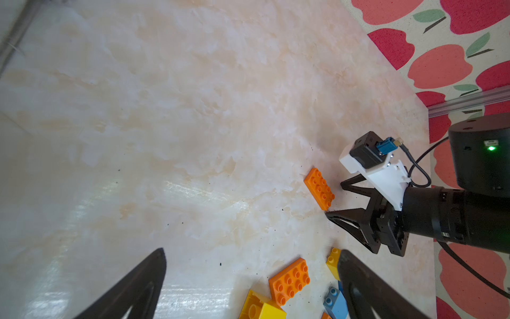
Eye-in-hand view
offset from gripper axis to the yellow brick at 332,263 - right: 0.133 m; down: 0.192 m
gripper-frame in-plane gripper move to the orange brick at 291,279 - right: 0.054 m; down: 0.160 m
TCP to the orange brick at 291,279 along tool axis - 0.082 m
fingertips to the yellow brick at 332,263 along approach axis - 0.125 m
